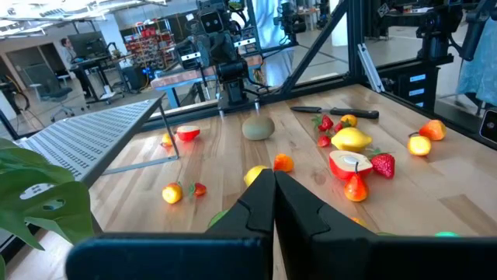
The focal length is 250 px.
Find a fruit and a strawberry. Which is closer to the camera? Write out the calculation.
Fruit: pixel (351, 140), depth ≈ 40.9 cm
Strawberry: pixel (382, 160), depth ≈ 35.2 cm
Compare the depths: 35.2 < 40.9
Closer: strawberry
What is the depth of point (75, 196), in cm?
18.2
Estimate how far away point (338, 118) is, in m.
0.564
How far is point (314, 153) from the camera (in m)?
0.456
